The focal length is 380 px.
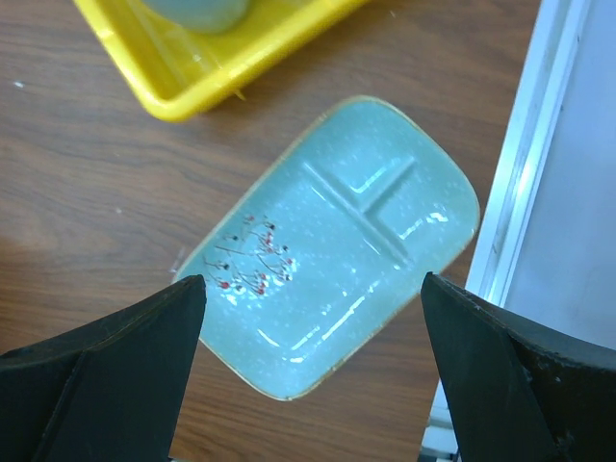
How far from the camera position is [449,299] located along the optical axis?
11.9 cm

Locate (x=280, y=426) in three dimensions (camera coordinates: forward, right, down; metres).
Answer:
(0.319, -0.030, 0.161)

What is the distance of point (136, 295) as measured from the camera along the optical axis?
308 millimetres

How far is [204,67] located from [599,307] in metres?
0.325

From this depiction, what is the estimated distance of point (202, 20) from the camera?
9.19 inches

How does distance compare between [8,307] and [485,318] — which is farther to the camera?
[8,307]

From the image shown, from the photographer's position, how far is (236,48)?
274 mm

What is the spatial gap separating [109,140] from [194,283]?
0.699 feet

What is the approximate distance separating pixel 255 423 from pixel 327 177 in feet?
0.703

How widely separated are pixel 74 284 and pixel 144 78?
185 mm

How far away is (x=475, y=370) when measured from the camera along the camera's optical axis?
99 millimetres

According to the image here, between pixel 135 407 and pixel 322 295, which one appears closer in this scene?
pixel 135 407

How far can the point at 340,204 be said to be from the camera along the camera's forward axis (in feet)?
0.915

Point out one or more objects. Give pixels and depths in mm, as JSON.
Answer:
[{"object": "pale mint dish", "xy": [385, 231], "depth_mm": 281}]

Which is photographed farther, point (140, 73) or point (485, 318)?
point (140, 73)

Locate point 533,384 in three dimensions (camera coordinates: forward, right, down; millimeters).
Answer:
(73, 43, 29)

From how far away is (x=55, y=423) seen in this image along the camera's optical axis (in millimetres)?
64

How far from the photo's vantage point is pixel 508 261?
313 millimetres
